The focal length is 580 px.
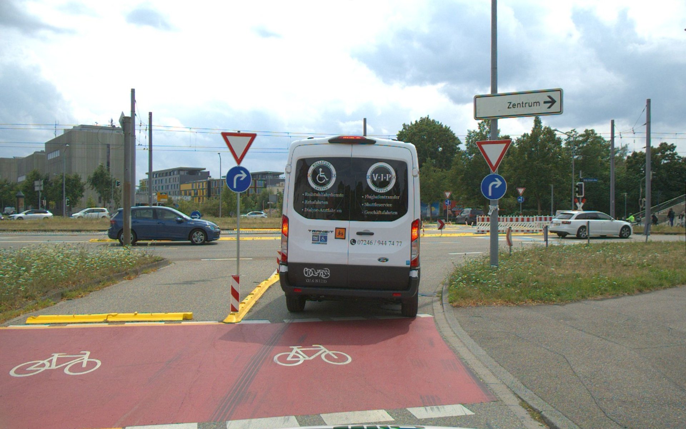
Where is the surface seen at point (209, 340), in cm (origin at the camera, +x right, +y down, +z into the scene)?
(-168, 148, 695)

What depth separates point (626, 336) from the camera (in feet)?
23.2

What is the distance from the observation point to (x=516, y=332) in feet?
24.4

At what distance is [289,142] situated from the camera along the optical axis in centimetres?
788

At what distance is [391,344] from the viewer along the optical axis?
6.84 metres

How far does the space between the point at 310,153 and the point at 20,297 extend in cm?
481

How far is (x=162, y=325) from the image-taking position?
25.1 feet

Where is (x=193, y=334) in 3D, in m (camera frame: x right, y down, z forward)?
(-1.94, 1.47, 7.23)

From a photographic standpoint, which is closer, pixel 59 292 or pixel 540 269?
pixel 59 292

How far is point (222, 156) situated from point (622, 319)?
29.4ft

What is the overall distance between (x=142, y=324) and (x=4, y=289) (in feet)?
7.86

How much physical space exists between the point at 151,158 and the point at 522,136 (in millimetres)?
43676

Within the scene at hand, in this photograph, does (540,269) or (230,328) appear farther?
(540,269)

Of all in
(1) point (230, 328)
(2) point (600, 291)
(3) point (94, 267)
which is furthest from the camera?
(3) point (94, 267)

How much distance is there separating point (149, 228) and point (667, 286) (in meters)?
17.7

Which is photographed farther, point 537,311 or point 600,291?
point 600,291

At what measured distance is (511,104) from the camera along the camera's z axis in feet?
44.3

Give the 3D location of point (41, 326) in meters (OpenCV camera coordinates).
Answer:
(-3.93, 1.41, 7.38)

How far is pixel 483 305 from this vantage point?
963 centimetres

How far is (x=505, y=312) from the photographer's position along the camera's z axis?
29.3ft

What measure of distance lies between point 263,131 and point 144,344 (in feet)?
25.4

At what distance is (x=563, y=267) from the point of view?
45.7 feet

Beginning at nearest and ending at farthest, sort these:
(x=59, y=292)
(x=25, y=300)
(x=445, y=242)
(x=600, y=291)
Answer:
1. (x=25, y=300)
2. (x=59, y=292)
3. (x=600, y=291)
4. (x=445, y=242)
